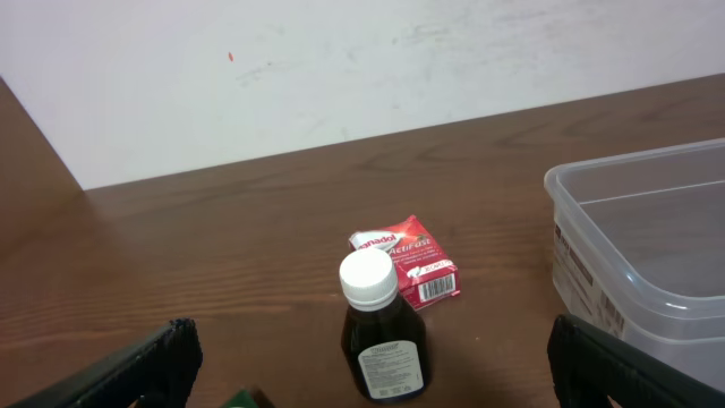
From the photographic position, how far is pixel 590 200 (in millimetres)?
261

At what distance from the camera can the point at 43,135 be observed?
2.025ft

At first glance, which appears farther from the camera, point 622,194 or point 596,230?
point 622,194

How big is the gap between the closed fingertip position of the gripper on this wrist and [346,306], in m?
0.234

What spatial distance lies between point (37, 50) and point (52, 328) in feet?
1.397

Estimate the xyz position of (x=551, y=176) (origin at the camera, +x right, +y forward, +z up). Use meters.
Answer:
(0.128, 0.251, 0.020)

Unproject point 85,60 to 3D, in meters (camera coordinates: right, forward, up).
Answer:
(-0.420, 0.547, 0.217)

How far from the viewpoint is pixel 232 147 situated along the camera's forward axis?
62.5 cm

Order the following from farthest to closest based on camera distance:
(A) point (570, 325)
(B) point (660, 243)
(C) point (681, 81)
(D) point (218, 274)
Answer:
(C) point (681, 81) > (D) point (218, 274) > (B) point (660, 243) > (A) point (570, 325)

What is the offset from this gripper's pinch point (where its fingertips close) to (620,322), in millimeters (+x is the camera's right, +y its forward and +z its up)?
(136, 98, -29)

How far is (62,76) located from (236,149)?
27.5 cm

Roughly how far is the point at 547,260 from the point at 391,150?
0.985 feet

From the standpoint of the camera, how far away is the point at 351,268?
0.199m

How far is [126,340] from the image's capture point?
33.8cm

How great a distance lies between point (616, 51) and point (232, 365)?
0.641 metres

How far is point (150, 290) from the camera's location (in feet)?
1.293

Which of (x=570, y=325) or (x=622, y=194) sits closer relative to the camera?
(x=570, y=325)

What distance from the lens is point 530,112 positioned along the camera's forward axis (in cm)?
57.9

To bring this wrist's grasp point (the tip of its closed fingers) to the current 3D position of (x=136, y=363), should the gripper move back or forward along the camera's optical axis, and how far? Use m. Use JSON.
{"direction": "back", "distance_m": 0.024}

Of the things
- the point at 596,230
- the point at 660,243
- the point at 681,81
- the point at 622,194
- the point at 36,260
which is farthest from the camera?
the point at 681,81

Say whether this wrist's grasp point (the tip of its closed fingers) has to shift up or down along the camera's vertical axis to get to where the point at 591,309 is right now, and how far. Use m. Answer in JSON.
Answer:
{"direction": "down", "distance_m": 0.032}

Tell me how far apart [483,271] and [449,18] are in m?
0.371

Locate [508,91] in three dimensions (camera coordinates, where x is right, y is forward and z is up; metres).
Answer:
(0.222, 0.570, 0.177)

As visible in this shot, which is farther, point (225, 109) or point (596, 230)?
point (225, 109)

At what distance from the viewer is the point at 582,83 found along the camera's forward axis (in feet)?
1.842

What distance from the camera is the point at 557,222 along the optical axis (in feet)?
0.812

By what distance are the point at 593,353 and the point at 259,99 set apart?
0.580m
